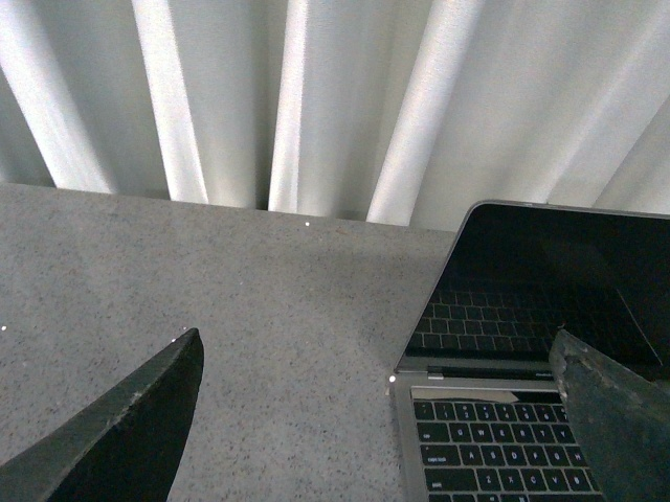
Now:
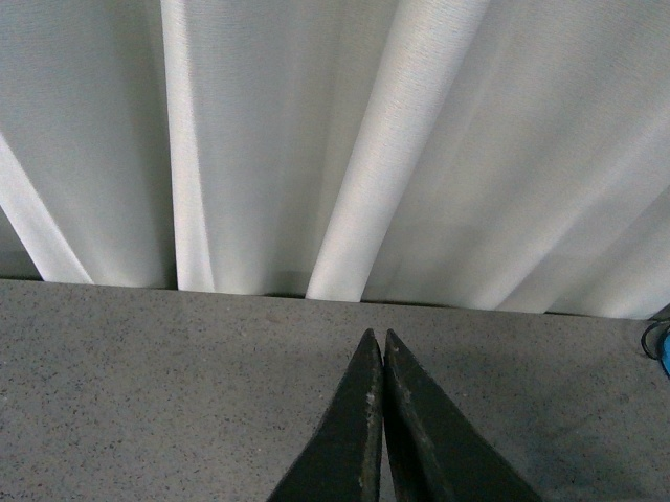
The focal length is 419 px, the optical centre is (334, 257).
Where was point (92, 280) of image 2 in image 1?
[208, 200]
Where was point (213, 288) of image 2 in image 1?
[295, 208]
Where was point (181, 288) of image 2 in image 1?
[271, 209]
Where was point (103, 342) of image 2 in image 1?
[218, 238]
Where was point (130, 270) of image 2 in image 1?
[236, 191]
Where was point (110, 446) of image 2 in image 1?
[230, 296]
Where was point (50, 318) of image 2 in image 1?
[181, 222]
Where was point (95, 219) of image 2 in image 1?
[221, 142]
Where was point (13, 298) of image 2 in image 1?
[154, 209]
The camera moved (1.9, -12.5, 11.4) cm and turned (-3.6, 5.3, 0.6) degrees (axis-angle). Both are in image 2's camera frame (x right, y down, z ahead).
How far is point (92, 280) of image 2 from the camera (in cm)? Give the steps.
Same point in image 1: (208, 200)
Lens distortion: small
With the camera's turn undone = (208, 200) rotated by (3.6, -5.3, -0.6) degrees = (162, 172)
Disparity in y = 172 - 280 = -108 px
Pixels from centre = 172 - 257 = -85 px
Depth = (focal length * move down - pixels from centre * move ahead) / disparity = (419 * (-12.5) - (-85) * 11.4) / (-108) = (-5237.5 - (-969)) / (-108) = -4268.5 / (-108) = 39.5 cm
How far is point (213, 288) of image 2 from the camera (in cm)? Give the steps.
Same point in image 1: (295, 208)
Lens distortion: small
With the camera's turn undone = (295, 208) rotated by (3.6, -5.3, -0.6) degrees = (254, 181)
Disparity in y = 181 - 288 = -107 px
Pixels from centre = 181 - 257 = -76 px
Depth = (focal length * move down - pixels from centre * move ahead) / disparity = (419 * (-12.5) - (-76) * 11.4) / (-107) = (-5237.5 - (-866.4)) / (-107) = -4371.1 / (-107) = 40.9 cm
